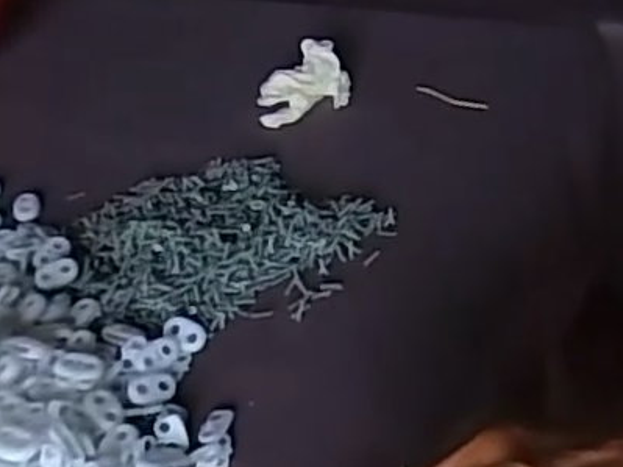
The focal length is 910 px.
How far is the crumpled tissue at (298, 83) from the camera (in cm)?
61.2
